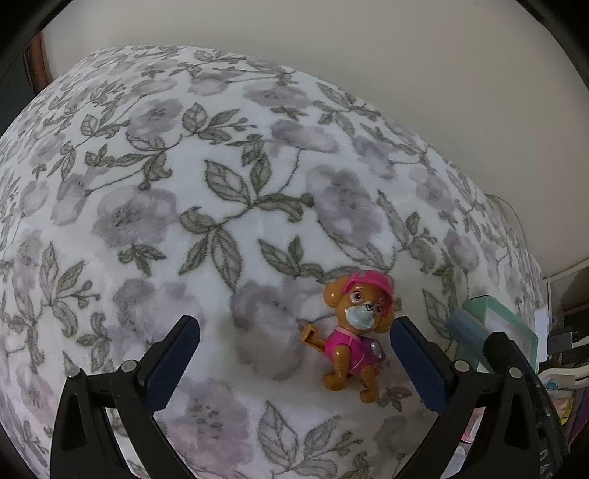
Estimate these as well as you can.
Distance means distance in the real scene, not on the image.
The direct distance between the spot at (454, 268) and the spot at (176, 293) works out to 24.7 cm.
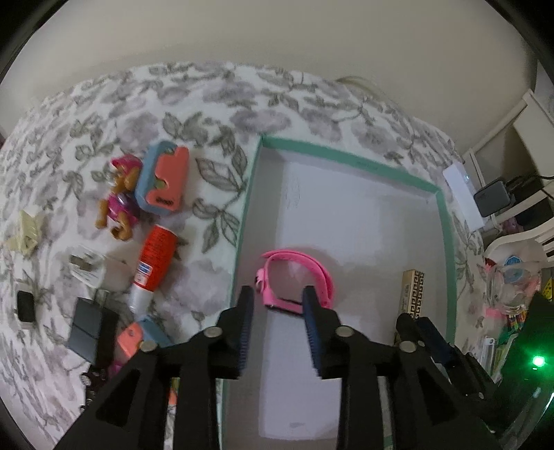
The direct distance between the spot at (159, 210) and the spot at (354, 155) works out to 19.0 cm.
